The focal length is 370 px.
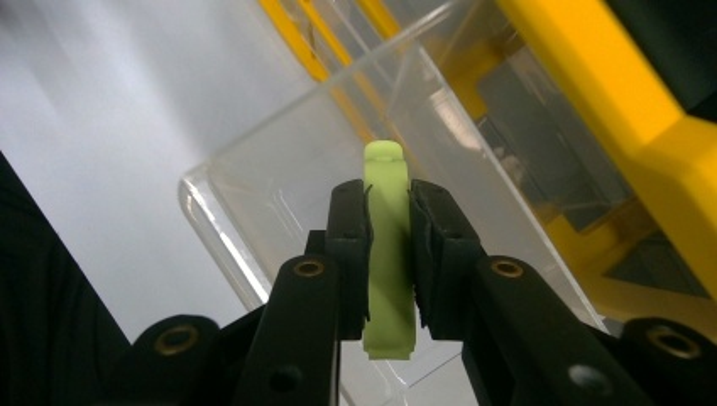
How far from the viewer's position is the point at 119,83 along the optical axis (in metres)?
0.387

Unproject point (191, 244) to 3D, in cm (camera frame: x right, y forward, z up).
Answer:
(-17.3, 38.2, -4.4)

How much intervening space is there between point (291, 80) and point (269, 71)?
0.025m

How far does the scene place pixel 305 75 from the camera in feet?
1.308

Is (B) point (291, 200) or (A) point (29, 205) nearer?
(B) point (291, 200)

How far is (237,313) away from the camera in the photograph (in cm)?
38.0

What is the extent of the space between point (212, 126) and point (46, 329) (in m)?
0.303

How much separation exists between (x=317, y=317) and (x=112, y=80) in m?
0.440

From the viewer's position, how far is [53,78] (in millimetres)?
383

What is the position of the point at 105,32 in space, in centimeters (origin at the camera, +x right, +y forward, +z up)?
(-26.9, 38.9, 18.1)

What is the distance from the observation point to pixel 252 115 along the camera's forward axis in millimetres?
393

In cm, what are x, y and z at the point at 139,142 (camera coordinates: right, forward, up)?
(-23.0, 38.4, 6.3)

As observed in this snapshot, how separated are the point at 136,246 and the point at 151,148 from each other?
4.07 inches

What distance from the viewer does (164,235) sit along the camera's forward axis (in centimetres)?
38.1

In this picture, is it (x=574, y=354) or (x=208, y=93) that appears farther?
(x=208, y=93)

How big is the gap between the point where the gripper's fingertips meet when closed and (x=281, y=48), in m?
0.348

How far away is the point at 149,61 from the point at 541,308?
0.448m

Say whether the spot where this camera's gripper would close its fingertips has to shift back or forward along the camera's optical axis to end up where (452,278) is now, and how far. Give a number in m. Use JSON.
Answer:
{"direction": "back", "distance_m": 0.036}

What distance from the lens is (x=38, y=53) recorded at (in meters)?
0.383

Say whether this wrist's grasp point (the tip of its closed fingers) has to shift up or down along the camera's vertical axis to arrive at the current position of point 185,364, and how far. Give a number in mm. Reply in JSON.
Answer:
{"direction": "down", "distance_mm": 17}

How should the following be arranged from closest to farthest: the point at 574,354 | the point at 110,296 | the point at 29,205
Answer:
the point at 574,354
the point at 110,296
the point at 29,205

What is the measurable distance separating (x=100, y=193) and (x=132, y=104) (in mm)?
100

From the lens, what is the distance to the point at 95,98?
1.261 ft

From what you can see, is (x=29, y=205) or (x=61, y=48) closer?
(x=61, y=48)

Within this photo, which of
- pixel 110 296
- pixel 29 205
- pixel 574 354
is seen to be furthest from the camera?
pixel 29 205

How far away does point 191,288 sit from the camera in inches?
14.93

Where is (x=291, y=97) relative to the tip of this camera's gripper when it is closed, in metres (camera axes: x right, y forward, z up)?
(-0.080, 0.284, 0.120)
